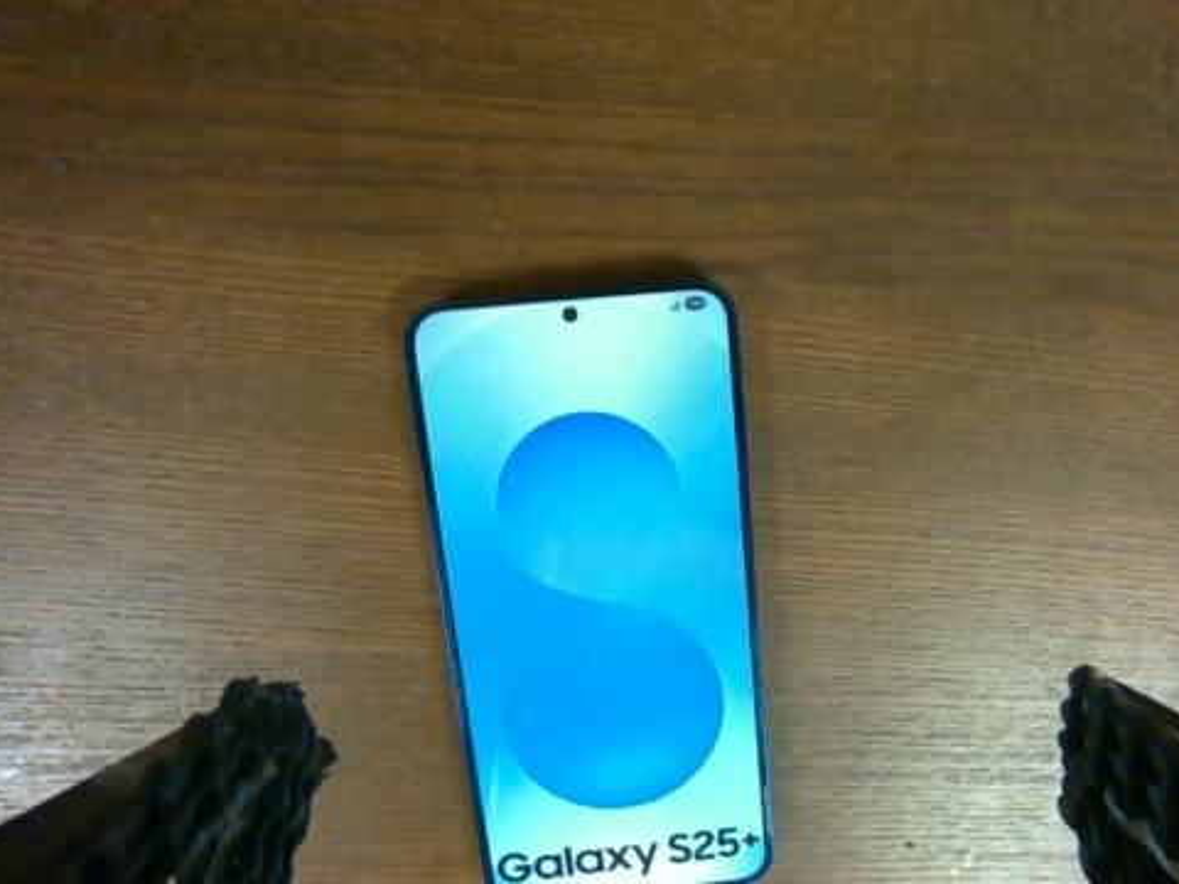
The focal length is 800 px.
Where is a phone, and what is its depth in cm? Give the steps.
Location: (578, 396)
Endpoints: (442, 604), (753, 581)
Span in the image = sqrt((753 - 442)^2 + (604 - 581)^2) = 312 px
True span ≈ 7.6 cm
Distance from the camera = focal length * true span / span in the image = 800 * 7.6 / 312 = 19.5 cm
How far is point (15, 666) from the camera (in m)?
0.19
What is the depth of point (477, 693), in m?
0.20
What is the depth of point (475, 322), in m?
0.18
